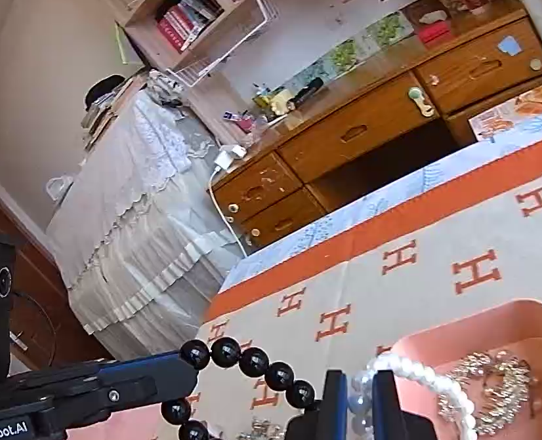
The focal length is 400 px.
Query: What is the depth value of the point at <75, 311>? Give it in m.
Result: 2.371 m
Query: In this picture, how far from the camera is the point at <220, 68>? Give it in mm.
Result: 1581 mm
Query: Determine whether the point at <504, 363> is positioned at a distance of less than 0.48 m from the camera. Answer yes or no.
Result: yes
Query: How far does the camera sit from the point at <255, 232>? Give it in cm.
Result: 148.0 cm
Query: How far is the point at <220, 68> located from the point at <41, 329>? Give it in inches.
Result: 105.3 in
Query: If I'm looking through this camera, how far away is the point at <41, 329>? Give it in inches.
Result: 116.1 in
